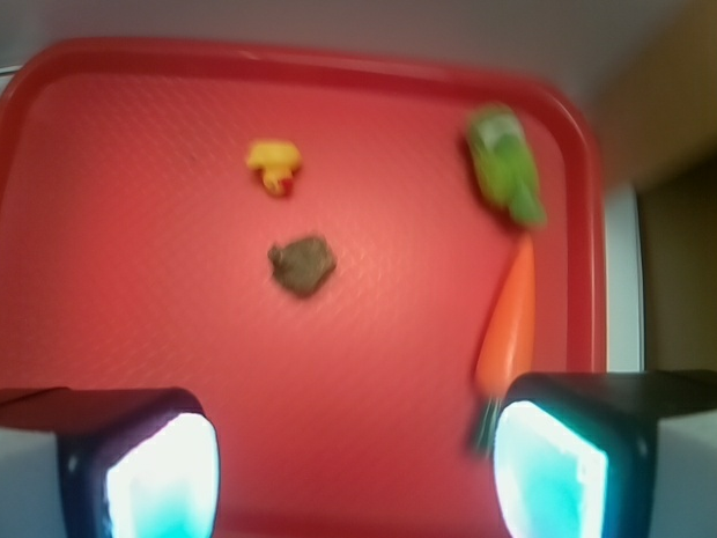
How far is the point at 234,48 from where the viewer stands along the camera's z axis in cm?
26.8

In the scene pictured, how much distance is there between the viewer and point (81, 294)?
24.0cm

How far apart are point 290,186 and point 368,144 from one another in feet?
0.214

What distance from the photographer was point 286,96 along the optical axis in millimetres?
280

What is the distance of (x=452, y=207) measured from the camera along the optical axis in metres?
0.278

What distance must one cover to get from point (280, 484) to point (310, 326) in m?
0.101

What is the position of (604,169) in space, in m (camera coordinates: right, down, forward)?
(0.186, -0.075, 0.285)

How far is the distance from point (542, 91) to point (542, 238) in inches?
4.32

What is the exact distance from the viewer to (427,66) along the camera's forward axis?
278 millimetres

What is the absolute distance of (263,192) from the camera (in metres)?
0.265

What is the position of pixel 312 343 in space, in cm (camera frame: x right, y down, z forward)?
(-3.0, 4.9, 25.1)

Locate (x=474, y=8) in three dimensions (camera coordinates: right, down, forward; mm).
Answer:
(78, -174, 248)

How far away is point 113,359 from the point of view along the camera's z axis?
0.774ft

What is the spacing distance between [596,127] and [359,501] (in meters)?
0.320

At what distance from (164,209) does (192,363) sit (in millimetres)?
107

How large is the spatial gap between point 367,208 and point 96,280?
192mm

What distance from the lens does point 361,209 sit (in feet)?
0.887

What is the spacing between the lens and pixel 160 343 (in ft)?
0.790
